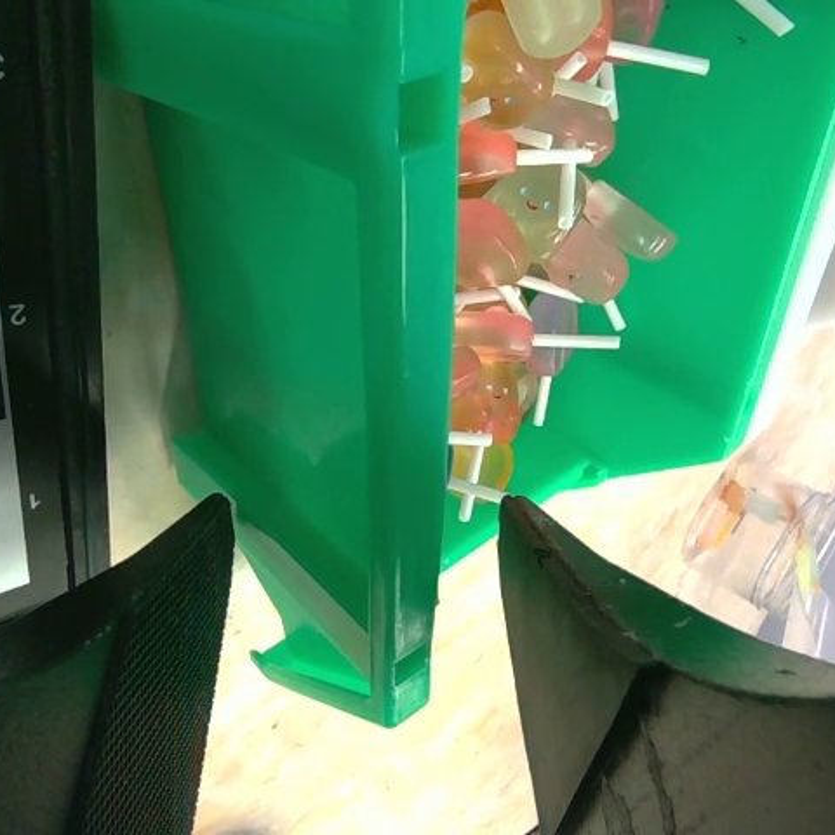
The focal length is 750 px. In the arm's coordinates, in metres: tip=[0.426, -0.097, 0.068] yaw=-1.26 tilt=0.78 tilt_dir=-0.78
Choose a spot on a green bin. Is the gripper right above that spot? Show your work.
Green bin: pixel (296, 87)
Where the gripper would land: (287, 457)
Error right in the picture ≈ -0.023 m
Error up in the picture ≈ 0.082 m
Picture right, in the arm's axes = (cos(yaw), sin(yaw)) = (cos(-1.26), sin(-1.26)) = (0.306, -0.952)
Picture up, in the arm's axes = (-sin(yaw), cos(yaw)) = (0.952, 0.306)
Move = error right · picture right + error up · picture up = -0.023 · (0.306, -0.952) + 0.082 · (0.952, 0.306) = (0.071, 0.047) m
New position = tip + move = (0.426, -0.097) + (0.071, 0.047) = (0.497, -0.050) m
Length of the move = √(0.071² + 0.047²) = 0.085 m
Lined up (within 0.02 m)? 0.085 ≥ 0.02, so no
